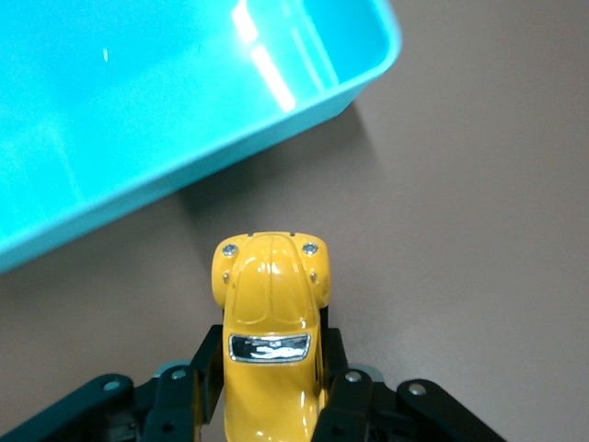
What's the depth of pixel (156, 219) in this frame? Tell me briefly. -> 267 millimeters.
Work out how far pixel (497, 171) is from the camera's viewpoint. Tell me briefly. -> 262 millimeters from the camera.
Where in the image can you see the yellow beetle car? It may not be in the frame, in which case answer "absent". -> (270, 345)
